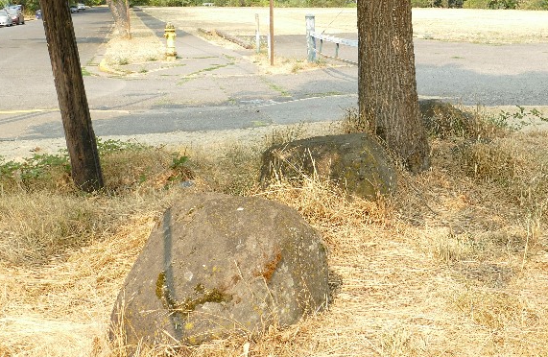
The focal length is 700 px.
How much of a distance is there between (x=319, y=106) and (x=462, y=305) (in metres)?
7.96

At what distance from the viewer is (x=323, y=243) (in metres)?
4.00

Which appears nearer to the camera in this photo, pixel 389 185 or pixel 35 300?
pixel 35 300

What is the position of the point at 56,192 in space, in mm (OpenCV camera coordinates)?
(-1710, 93, 5892)

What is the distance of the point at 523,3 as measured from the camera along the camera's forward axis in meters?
55.0

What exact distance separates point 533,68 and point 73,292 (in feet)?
47.6

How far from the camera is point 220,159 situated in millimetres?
6593

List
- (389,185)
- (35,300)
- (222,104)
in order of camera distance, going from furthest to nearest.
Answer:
(222,104)
(389,185)
(35,300)

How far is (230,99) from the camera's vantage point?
12.4 metres

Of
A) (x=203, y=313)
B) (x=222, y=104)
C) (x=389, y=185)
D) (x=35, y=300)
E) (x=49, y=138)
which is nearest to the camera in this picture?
(x=203, y=313)

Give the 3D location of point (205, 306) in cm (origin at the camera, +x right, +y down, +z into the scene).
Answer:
(-29, 56, 323)

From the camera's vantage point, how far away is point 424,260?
4.06m

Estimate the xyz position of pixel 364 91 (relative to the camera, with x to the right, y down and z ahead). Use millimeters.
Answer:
(725, -697, 5517)

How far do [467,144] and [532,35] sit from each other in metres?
22.4

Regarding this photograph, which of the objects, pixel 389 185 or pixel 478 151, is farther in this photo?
pixel 478 151

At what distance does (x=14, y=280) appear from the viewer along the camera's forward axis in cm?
417

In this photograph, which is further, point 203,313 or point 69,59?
point 69,59

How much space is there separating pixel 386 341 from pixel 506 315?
62 centimetres

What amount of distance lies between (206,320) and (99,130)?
22.8ft

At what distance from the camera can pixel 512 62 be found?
17.4 m

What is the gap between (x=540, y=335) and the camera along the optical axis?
10.3 feet

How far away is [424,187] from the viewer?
5.28 metres

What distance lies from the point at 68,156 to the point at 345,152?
3.17m
